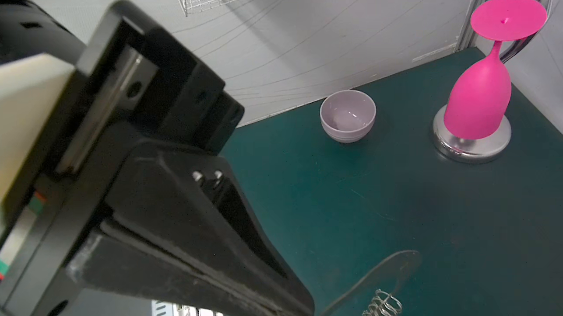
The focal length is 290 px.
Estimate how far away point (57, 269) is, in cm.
9.6
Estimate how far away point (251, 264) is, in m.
0.112
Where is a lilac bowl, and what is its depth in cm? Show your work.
Position in the image: (346, 112)
Opposite edges: (320, 116), (374, 116)
Size in pixels = 374 - 320 = 54 px
Physical size ≈ 12.1 cm
Depth = focal length · physical size / size in pixels = 290 · 12.1 / 54 = 65.0 cm
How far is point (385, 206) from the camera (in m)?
0.583
